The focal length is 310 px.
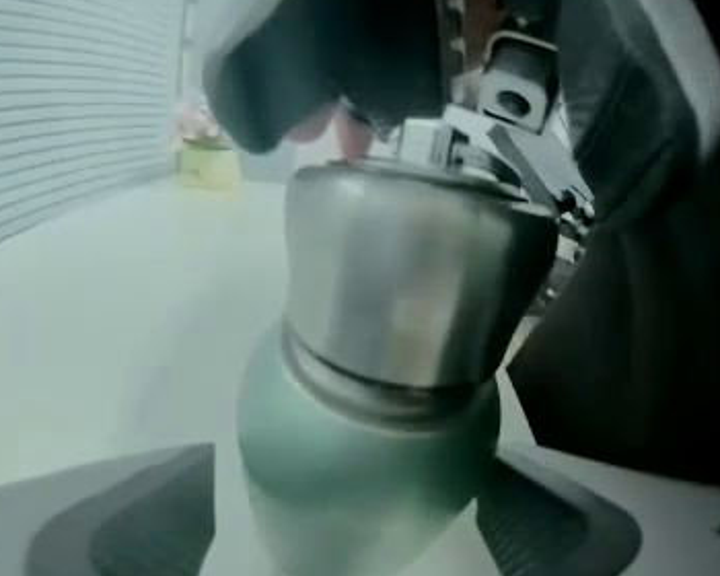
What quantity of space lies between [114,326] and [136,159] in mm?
528

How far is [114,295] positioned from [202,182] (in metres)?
0.428

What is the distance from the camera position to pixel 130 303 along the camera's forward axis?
236mm

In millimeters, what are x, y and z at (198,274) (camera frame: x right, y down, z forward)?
(-167, -15, 299)

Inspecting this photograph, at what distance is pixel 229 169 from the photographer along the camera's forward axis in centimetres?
60.8

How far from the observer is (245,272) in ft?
1.056

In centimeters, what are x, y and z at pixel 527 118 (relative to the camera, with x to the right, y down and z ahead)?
(7.4, -7.5, 11.8)

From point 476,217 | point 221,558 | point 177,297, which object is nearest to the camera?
point 476,217

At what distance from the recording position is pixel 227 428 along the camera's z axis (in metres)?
0.159

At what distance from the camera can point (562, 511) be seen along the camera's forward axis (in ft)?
0.151

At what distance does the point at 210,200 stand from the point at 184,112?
0.183m

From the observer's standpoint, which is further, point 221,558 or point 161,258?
point 161,258

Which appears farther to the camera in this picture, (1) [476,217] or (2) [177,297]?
(2) [177,297]

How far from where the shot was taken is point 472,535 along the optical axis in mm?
123

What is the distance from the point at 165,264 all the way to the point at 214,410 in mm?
210

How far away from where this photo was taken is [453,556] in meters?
0.113

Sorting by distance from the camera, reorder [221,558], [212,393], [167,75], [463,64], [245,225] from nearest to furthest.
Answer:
[221,558] < [463,64] < [212,393] < [245,225] < [167,75]

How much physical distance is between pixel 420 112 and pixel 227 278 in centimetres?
25.2

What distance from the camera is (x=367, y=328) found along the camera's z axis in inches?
1.82

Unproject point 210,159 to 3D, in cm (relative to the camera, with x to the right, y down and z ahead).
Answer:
(-30.4, -26.7, 57.4)

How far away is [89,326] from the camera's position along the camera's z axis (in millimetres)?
198

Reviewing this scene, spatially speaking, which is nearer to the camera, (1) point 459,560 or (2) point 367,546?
(2) point 367,546

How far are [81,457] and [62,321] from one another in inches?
5.57
